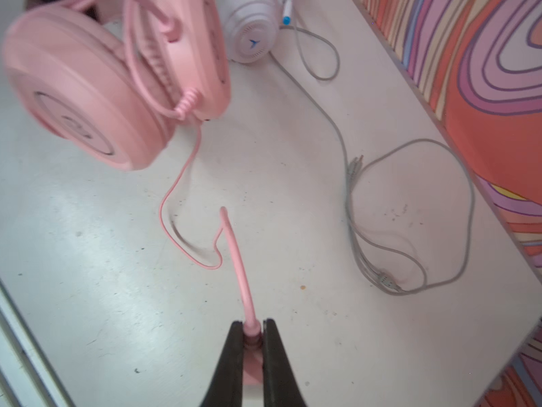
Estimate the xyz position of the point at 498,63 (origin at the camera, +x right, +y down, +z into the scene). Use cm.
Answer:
(35.3, -20.4, 38.5)

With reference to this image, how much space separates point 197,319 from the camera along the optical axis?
0.32 meters

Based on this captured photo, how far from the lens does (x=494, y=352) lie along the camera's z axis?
423 mm

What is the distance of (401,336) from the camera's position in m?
0.39

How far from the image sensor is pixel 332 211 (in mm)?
386

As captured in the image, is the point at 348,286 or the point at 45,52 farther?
the point at 348,286

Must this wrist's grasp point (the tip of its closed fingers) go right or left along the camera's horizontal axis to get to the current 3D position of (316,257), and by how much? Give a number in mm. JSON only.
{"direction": "right", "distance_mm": 79}

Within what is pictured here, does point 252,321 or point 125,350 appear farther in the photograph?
point 125,350

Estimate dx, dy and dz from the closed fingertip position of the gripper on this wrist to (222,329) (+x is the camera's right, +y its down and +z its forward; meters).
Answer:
(-0.063, 0.117, 0.227)

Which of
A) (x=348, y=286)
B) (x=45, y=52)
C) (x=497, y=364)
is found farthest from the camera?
(x=497, y=364)

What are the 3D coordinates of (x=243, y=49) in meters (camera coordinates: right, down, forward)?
(-0.042, -0.214, 0.336)

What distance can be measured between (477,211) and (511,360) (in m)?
0.24

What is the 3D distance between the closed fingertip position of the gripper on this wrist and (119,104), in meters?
0.14

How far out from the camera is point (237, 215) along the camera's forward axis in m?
0.35

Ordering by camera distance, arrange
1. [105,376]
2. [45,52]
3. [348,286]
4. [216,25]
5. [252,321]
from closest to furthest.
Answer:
[252,321] → [45,52] → [216,25] → [105,376] → [348,286]

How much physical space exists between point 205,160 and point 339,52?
0.31 meters

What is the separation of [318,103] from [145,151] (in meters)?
0.33

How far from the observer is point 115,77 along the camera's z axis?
0.13m

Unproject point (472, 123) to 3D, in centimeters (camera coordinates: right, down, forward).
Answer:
(36.9, -13.9, 45.1)

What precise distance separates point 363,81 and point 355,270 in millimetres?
320

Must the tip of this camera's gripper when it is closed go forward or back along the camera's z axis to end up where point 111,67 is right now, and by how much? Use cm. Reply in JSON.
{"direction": "forward", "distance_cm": 3.3}

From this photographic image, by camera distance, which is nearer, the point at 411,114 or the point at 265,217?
the point at 265,217

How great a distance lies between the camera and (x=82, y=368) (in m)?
0.28

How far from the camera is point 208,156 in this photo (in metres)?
0.35

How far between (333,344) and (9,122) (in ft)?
1.82

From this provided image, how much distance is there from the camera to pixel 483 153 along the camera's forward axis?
18.22 inches

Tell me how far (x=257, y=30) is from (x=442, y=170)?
39.9 centimetres
